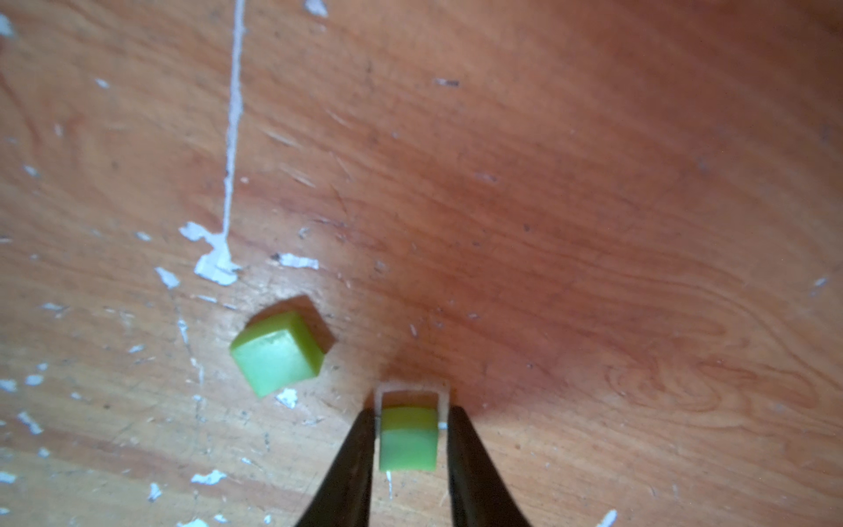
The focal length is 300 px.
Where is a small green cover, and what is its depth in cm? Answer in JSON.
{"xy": [276, 354], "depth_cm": 7.8}
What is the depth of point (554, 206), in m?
0.078
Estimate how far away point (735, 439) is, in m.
0.110
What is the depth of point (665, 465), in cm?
11.2
